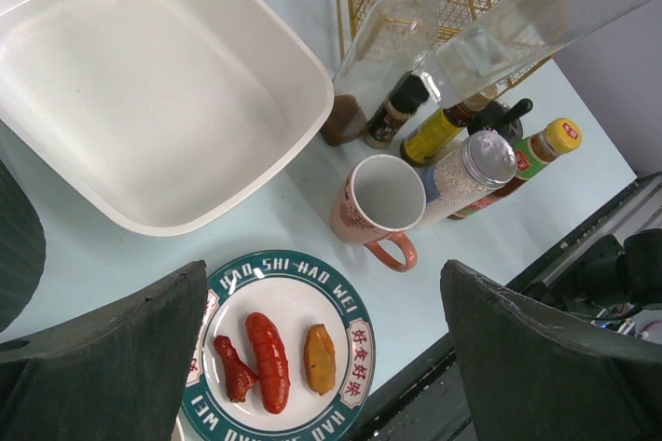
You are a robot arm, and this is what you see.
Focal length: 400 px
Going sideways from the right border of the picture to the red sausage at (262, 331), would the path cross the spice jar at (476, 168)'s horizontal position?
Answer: Yes
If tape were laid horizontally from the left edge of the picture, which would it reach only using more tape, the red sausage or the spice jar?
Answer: The spice jar
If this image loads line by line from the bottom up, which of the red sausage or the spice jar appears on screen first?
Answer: The red sausage
